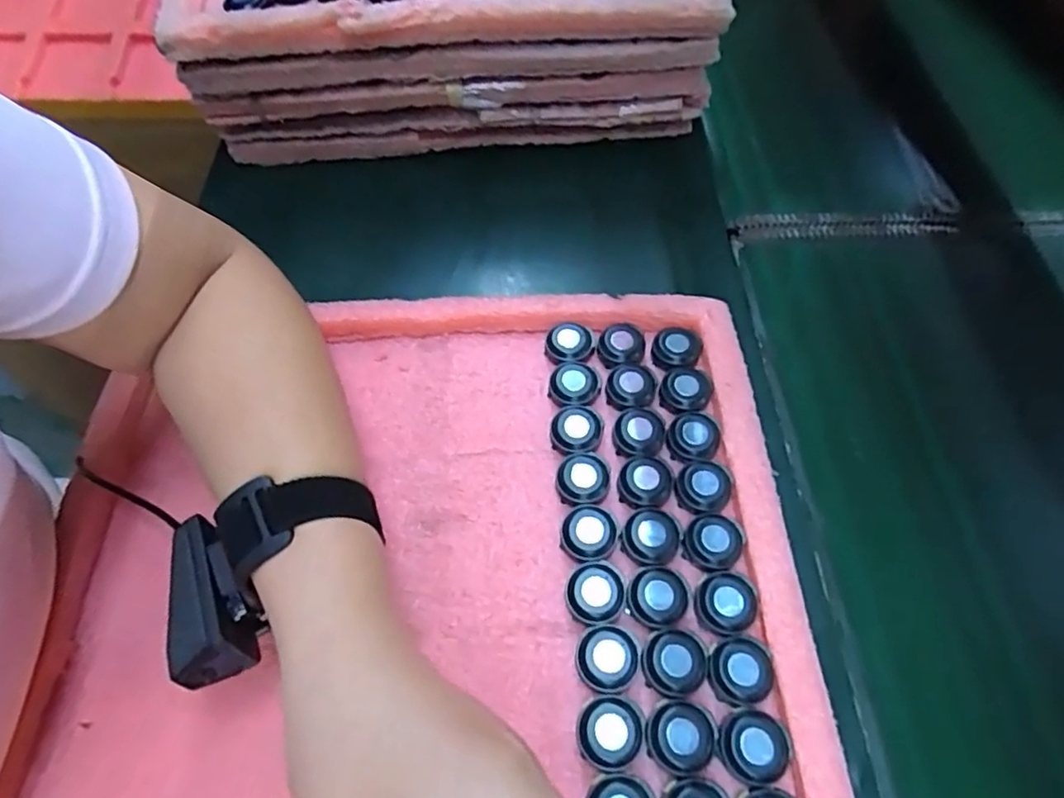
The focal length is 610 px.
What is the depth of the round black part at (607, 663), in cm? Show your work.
Edge pixels: (607, 626), (607, 692)
True size ≈ 3.1 cm
Size in pixels = 692 - 626 = 66 px
Depth = focal length · true size / size in pixels = 610 · 3.1 / 66 = 28.7 cm
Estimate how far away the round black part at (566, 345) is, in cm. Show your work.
Edge pixels: (545, 344), (594, 344)
True size ≈ 3.1 cm
Size in pixels = 594 - 545 = 49 px
Depth = focal length · true size / size in pixels = 610 · 3.1 / 49 = 38.6 cm
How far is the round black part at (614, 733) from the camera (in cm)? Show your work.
Edge pixels: (608, 696), (608, 771)
True size ≈ 3.4 cm
Size in pixels = 771 - 696 = 75 px
Depth = focal length · true size / size in pixels = 610 · 3.4 / 75 = 27.7 cm
